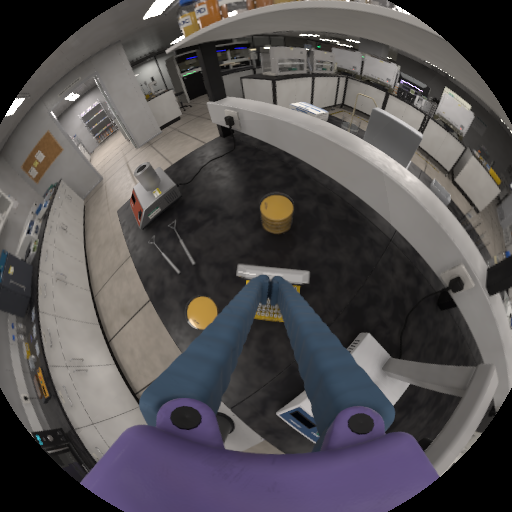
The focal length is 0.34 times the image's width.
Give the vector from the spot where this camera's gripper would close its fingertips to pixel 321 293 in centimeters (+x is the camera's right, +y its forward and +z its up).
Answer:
(13.9, 10.7, -3.5)

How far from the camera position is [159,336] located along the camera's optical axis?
1.191 meters

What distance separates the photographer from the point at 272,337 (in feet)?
1.234

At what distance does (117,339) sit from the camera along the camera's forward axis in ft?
3.901

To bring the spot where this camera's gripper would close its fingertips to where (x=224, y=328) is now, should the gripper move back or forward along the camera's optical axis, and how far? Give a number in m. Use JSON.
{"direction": "back", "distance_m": 0.192}

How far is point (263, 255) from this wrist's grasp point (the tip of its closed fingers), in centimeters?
17.2

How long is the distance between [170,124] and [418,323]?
477.2 centimetres

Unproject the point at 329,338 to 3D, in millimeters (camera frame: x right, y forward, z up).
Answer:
(47, 96, -53)

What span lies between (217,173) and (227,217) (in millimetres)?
229

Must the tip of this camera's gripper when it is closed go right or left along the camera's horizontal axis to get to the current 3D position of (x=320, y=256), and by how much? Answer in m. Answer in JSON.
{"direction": "right", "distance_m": 0.148}

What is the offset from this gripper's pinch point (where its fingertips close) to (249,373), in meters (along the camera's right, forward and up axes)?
(-0.039, 0.049, -0.221)

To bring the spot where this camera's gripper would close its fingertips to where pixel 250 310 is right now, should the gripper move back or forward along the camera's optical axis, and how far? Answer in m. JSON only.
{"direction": "back", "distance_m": 0.141}

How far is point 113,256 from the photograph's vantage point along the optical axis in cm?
156.3

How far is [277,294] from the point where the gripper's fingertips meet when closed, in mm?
36

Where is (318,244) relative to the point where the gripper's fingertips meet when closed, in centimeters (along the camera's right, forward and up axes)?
(14.8, 15.8, 8.9)

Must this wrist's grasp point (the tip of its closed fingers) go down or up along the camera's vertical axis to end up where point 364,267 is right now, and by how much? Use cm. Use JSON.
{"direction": "up", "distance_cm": 2.6}

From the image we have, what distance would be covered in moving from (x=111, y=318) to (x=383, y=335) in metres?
2.110

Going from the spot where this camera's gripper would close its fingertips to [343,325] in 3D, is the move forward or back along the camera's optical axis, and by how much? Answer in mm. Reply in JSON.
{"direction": "forward", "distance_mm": 69}

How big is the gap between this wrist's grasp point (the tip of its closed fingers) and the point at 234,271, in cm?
17.3

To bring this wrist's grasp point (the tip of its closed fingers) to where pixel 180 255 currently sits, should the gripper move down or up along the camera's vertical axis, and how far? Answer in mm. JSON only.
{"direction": "up", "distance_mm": 59}
